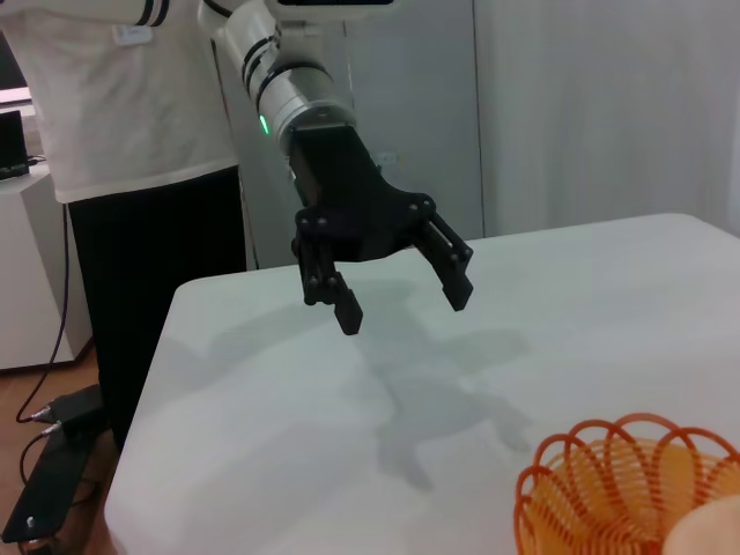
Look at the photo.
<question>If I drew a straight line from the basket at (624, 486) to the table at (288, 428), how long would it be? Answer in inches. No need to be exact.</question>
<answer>Around 9 in.</answer>
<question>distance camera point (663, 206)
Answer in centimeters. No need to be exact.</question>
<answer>Estimated at 102 cm.</answer>
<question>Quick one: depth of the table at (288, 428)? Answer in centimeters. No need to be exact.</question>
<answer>Depth: 50 cm.</answer>
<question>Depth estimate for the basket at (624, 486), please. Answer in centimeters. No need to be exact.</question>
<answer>I'd say 37 cm.</answer>
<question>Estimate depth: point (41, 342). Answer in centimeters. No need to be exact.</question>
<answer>Approximately 196 cm.</answer>
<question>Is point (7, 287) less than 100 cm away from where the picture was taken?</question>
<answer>No.</answer>
